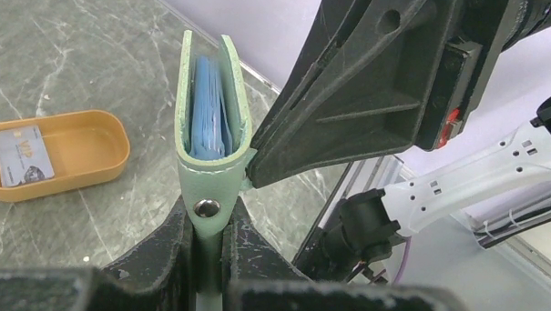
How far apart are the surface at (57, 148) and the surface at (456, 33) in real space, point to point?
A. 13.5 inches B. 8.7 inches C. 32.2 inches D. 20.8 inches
D.
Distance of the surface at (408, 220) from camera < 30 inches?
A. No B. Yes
B.
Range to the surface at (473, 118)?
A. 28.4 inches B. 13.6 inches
A.
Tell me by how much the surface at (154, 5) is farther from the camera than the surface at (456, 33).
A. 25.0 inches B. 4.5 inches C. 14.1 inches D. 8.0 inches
A.
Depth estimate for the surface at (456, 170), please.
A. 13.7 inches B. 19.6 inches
B.
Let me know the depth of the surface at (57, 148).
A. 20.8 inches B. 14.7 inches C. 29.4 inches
A.
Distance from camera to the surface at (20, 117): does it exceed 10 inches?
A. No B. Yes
B.
